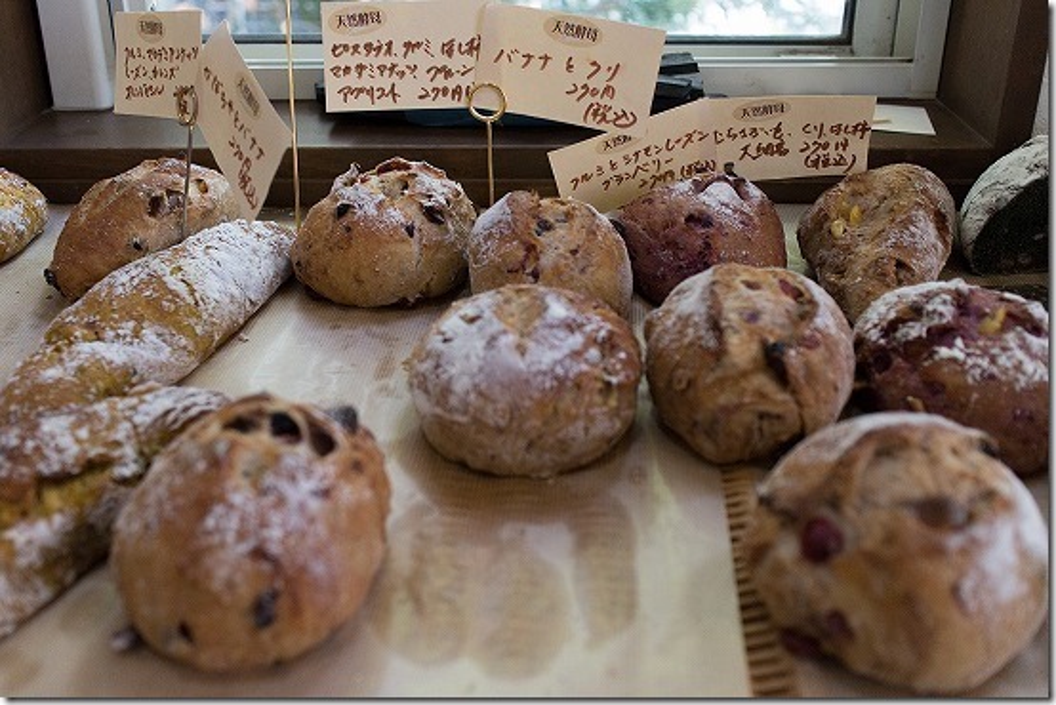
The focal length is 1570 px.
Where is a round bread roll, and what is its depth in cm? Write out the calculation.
Location: (902, 553)
Opposite edges: (761, 492), (1043, 614)
Size in pixels = √((1043 - 761)² + (614 - 492)²) = 307 px
Actual size ≈ 10.5 cm
Distance = focal length · actual size / size in pixels = 1570 · 10.5 / 307 = 53.7 cm
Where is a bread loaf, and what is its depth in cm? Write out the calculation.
Location: (252, 534)
Opposite edges: (143, 637), (366, 429)
Size in pixels = √((366 - 143)² + (637 - 429)²) = 305 px
Actual size ≈ 10.5 cm
Distance = focal length · actual size / size in pixels = 1570 · 10.5 / 305 = 54.0 cm
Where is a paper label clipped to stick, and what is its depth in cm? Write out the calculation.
Location: (239, 122)
Opposite edges: (216, 29), (260, 210)
Size in pixels = √((260 - 216)² + (210 - 29)²) = 186 px
Actual size ≈ 9.6 cm
Distance = focal length · actual size / size in pixels = 1570 · 9.6 / 186 = 81.0 cm
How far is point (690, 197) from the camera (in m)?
0.797
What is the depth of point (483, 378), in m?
0.638
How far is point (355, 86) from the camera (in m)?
0.838
